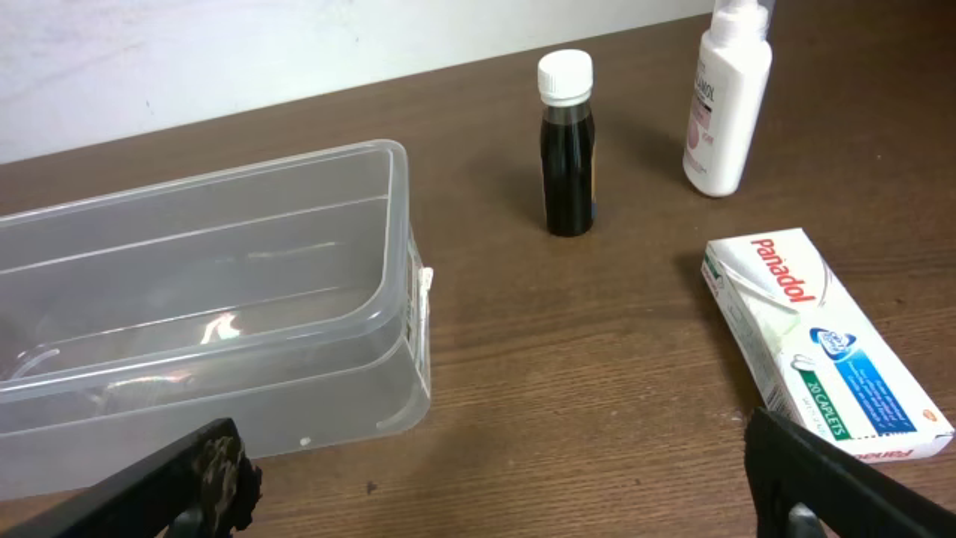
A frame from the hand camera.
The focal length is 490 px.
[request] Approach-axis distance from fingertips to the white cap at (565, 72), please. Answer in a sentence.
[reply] It's 214 mm.
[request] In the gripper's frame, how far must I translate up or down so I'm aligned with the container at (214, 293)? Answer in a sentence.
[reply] The up/down move of the end effector in its own frame that lines it up with the container at (214, 293) is 80 mm down.
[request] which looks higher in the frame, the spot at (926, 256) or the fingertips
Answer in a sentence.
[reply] In the frame, the spot at (926, 256) appears higher than the fingertips.
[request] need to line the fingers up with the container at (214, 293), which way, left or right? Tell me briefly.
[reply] Confirmed: left.
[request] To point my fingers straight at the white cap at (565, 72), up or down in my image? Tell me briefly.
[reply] Up, in the camera frame.
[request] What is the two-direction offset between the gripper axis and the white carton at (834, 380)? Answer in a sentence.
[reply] Shift 150 mm to the right and 55 mm down.
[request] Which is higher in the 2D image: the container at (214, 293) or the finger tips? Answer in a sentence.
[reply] In the 2D image, the container at (214, 293) appears higher than the finger tips.
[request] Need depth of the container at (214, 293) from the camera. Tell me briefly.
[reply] Estimated at 325 mm.
